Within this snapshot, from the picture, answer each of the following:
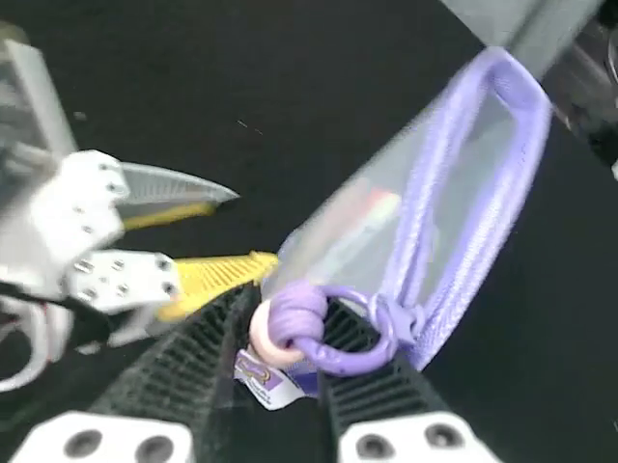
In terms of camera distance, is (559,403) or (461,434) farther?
(559,403)

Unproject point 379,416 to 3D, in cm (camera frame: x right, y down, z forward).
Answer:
(1.5, 3.7, 8.6)

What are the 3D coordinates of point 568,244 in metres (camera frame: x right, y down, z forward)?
(0.228, 0.015, 0.377)

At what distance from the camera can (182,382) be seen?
0.090 metres

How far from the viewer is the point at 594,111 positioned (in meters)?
1.212

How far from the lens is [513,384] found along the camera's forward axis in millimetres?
343

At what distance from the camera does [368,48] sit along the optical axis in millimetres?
388

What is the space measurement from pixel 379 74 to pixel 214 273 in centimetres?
26.5

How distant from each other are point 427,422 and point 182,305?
121 millimetres

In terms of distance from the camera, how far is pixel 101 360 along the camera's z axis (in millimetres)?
296

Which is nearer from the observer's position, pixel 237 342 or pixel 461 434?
pixel 461 434

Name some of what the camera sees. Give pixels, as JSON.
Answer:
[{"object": "clear pouch", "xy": [425, 193]}, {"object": "small white tag", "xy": [262, 372]}]

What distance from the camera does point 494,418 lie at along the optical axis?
1.101 ft

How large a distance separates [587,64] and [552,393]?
1242 millimetres

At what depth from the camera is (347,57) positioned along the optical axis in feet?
1.256

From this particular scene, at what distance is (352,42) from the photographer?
38.7 cm

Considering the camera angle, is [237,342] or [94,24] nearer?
[237,342]

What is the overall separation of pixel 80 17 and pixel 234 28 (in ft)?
0.402
